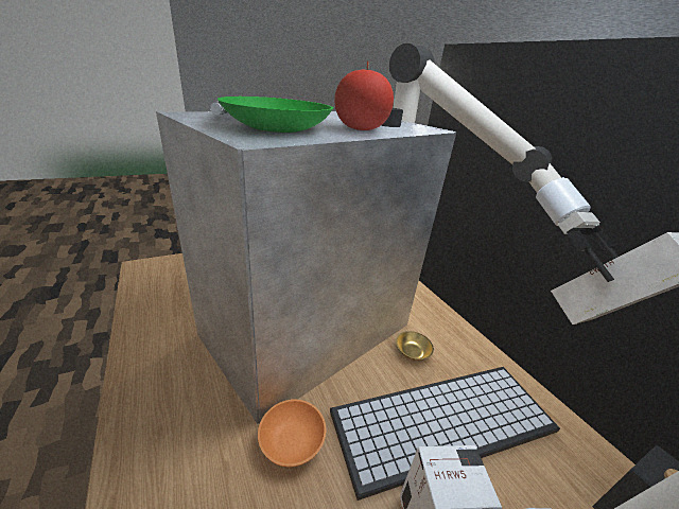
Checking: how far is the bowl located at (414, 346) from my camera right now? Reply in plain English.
The estimated depth of the bowl located at (414, 346) from the camera is 0.664 m.
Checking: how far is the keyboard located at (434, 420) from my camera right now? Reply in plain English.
The estimated depth of the keyboard located at (434, 420) from the camera is 0.511 m.
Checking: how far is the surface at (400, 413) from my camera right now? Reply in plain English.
The estimated depth of the surface at (400, 413) from the camera is 0.514 m.
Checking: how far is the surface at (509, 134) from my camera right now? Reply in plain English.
The estimated depth of the surface at (509, 134) from the camera is 0.648 m.
